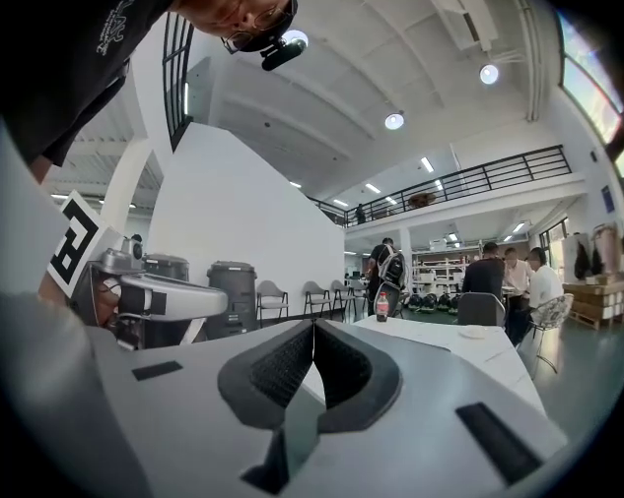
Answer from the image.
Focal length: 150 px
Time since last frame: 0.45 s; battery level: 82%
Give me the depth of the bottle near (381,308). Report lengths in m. 0.72 metres
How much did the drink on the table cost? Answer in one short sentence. The photo can't show what the drink cost.
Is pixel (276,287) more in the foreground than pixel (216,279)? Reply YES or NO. NO
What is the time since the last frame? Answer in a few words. 0.45 s
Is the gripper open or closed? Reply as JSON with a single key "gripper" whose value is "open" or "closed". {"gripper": "closed"}
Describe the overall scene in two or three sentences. This is a wide-angle view inside a bright, high-ceilinged room with white walls and an upper level behind a dark railing. A gripper fills the foreground, and a person wearing a cap and glasses leans in at the top left. Further back, a few people sit together on the right, another stands nearby, and empty chairs line the wall.
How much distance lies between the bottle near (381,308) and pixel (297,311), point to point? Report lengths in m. 2.31 metres
